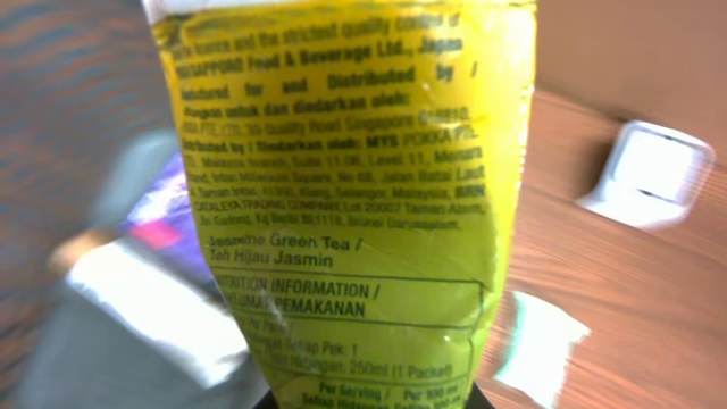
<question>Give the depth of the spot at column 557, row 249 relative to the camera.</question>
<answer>54 centimeters</answer>
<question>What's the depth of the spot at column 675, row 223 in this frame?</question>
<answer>58 centimeters</answer>
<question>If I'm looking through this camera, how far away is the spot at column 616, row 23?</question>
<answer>45 centimeters</answer>
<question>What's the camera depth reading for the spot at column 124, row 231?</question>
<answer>42 centimeters</answer>
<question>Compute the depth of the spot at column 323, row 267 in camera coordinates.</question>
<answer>6 centimeters</answer>
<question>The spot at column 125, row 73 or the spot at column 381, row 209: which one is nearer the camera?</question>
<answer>The spot at column 381, row 209</answer>
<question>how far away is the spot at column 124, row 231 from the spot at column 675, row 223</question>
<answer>79 centimeters</answer>
